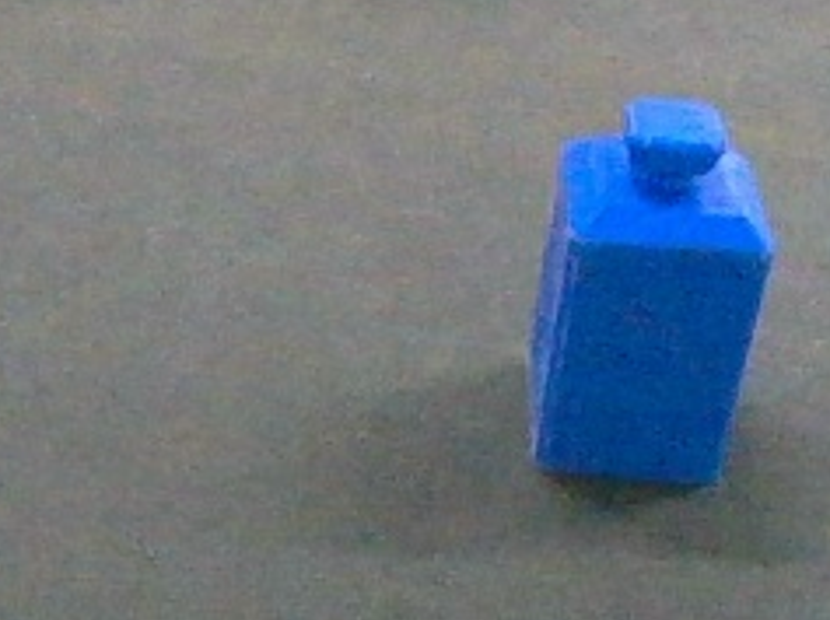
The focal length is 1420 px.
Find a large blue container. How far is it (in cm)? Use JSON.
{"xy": [656, 260], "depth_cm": 31.4}
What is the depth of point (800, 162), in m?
0.504
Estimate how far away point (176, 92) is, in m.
0.536
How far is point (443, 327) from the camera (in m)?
0.406
